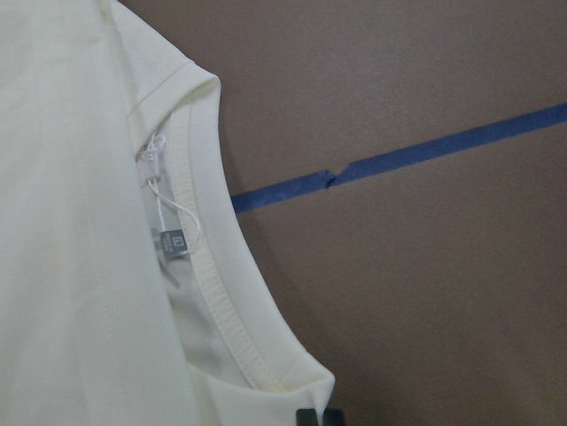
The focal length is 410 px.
Input: What's the camera depth reading for the spot at pixel <144, 149>? (in m) Reply in plain English.
Output: I'd estimate 0.223m.
Input: Based on this photo, what's the distance between the spot at pixel <435, 232> and the spot at pixel <447, 259>? (in m) Reply in plain English.
Output: Close to 0.014m.
Input: what's the real distance the spot at pixel <17, 198> to the spot at pixel <473, 199>
(in m) Reply in plain English.
Output: Approximately 0.238m.
Input: What's the camera's distance to the spot at pixel <473, 199>? (in m) Reply in plain English.
Output: The depth is 0.197m.
Input: Give the depth of the spot at pixel <115, 181> relative to the camera. (in m) Reply in plain English.
Output: It's 0.211m away.
Input: Given the spot at pixel <284, 67> and the spot at pixel <447, 259>, return the one closer to the camera. Reply in plain English.
Output: Pretty sure it's the spot at pixel <447, 259>.
Input: Tell me if the spot at pixel <17, 198> is nearer to the camera than 0.3m.
Output: Yes.
Input: what depth is the spot at pixel <435, 232> at
(in m) Reply in plain English.
Output: 0.193m.
